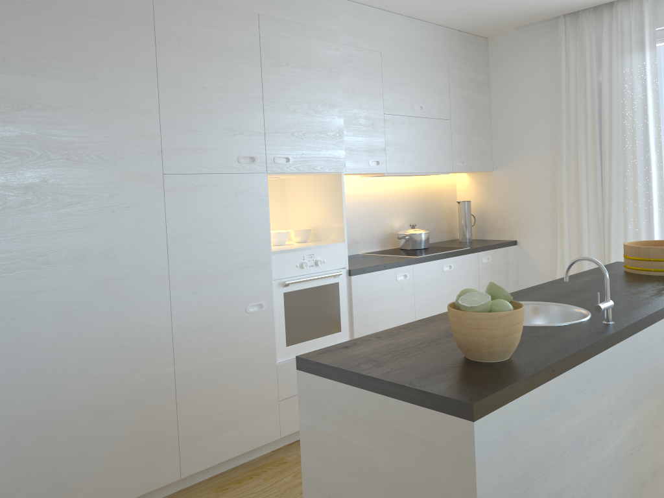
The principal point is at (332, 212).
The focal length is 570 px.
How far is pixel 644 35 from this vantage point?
4.01 meters

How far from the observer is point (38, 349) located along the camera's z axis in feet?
7.58

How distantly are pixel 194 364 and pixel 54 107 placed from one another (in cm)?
133

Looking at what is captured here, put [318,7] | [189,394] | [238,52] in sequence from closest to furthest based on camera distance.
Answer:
[189,394] → [238,52] → [318,7]

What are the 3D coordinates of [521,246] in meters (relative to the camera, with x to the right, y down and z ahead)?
(1.60, 0.28, 4.86)

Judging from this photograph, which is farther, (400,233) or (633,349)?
(400,233)

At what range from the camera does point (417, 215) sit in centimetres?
491

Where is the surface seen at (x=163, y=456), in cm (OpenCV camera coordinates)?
(-78, 113, 267)

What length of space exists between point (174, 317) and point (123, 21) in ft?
4.49

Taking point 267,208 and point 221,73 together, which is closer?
point 221,73

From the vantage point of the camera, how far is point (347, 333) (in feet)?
11.6

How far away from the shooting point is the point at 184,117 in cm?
276

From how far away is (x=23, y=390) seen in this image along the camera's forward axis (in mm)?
2271

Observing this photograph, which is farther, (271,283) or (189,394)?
(271,283)

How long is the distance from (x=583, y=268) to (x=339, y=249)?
6.77ft

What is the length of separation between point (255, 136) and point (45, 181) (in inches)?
42.5

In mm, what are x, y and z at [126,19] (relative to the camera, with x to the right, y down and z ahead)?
(-920, -868, 2573)

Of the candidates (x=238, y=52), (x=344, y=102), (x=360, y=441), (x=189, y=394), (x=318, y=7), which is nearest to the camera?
(x=360, y=441)

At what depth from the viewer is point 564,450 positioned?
1525mm

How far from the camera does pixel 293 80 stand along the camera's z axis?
3.23 metres

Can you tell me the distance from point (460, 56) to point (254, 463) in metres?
3.41

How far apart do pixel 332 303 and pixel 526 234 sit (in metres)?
2.17

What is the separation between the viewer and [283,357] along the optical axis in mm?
3184
